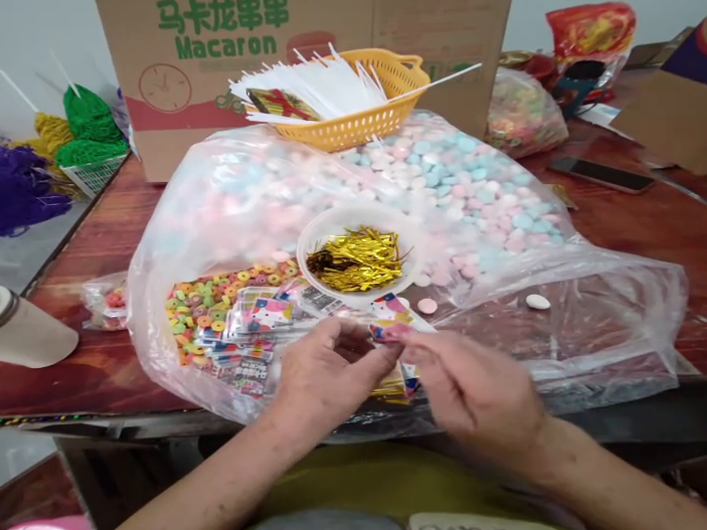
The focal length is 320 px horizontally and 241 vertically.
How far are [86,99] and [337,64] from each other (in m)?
1.66

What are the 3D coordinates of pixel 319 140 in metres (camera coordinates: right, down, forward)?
(-0.051, -0.232, 0.442)

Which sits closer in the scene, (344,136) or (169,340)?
(169,340)

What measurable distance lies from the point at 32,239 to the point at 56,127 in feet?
2.52

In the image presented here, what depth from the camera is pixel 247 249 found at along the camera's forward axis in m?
0.43

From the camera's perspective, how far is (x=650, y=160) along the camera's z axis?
30.34 inches

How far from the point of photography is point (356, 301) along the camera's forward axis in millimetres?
410

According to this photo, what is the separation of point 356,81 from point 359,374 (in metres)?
0.55

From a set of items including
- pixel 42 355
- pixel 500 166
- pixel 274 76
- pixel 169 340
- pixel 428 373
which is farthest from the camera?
pixel 500 166

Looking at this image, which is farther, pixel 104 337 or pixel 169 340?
pixel 104 337

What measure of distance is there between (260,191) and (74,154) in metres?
1.66

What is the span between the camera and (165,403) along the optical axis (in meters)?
0.33

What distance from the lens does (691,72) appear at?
65.4 cm

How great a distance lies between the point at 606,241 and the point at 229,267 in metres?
0.58

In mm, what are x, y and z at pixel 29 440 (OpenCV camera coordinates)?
(-980, 706, 805)

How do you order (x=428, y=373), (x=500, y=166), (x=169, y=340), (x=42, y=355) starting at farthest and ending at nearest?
(x=500, y=166) > (x=42, y=355) > (x=169, y=340) > (x=428, y=373)

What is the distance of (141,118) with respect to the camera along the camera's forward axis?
22.17 inches

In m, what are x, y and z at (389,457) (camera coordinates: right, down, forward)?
(0.030, 0.237, 0.305)

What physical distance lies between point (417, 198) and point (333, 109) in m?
0.21

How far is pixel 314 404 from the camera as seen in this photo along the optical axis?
0.677 ft

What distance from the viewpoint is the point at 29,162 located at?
4.763 feet

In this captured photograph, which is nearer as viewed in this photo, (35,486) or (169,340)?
(169,340)

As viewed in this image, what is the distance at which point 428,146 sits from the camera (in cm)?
50.1
